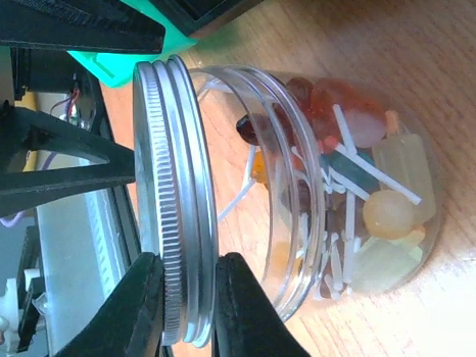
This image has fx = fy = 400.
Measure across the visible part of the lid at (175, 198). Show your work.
Physical size ≈ 7.0 cm
Endpoints: (162, 62), (189, 341)
Apparent size = √((189 - 162)² + (341 - 62)²) = 280 px
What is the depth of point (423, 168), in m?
0.12
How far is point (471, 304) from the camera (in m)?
0.11
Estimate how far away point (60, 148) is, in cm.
20.3
